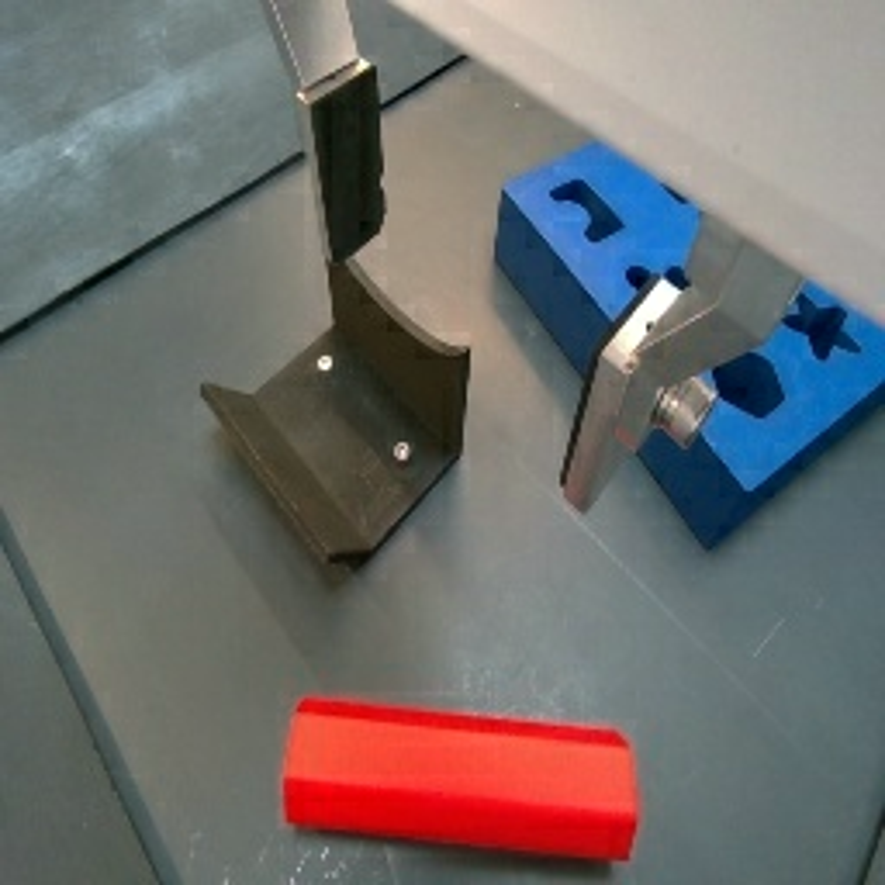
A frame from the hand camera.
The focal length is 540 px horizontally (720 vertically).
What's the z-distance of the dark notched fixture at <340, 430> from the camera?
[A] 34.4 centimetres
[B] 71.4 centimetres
A
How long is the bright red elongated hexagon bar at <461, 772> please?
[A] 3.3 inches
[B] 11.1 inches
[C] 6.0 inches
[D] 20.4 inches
C
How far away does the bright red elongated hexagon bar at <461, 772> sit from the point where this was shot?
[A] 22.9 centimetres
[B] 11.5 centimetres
A
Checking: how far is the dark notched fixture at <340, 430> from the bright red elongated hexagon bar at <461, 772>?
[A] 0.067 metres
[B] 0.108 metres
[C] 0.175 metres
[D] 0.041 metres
C
